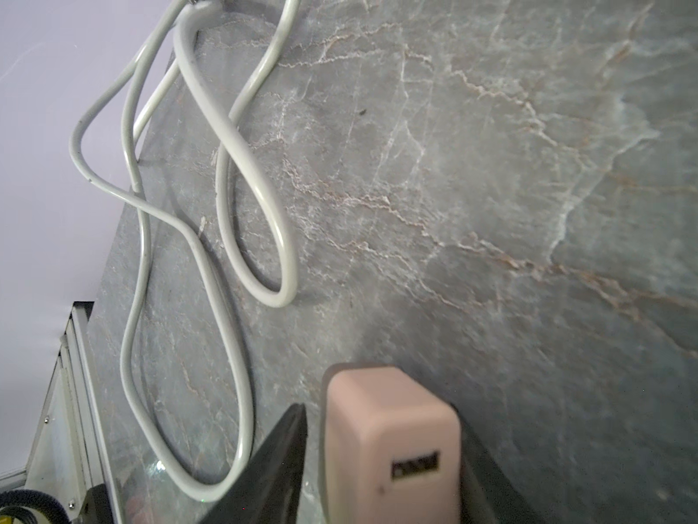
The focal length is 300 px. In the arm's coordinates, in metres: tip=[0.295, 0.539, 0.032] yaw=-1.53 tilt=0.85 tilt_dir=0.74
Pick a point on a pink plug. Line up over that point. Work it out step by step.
Pink plug: at (390, 449)
Where the gripper would land: (367, 420)
Offset right in the picture ≈ 0.022 m
Offset up in the picture ≈ 0.005 m (measured parallel to the ground, though from here the point appears below the landing spot)
Picture right, in the arm's axes = (cos(yaw), sin(yaw)) = (cos(-1.53), sin(-1.53)) = (0.041, -0.999)
Picture up, in the arm's axes = (-sin(yaw), cos(yaw)) = (0.999, 0.041)
Move = offset right × picture right + offset up × picture up = 0.022 × (0.041, -0.999) + 0.005 × (0.999, 0.041) = (0.006, -0.022) m
New position = tip + move = (0.295, 0.539) + (0.006, -0.022) = (0.301, 0.517) m
Distance to move = √(0.006² + (-0.022)²) = 0.023 m
Lined up already (within 0.02 m)? 0.023 ≥ 0.02, so no
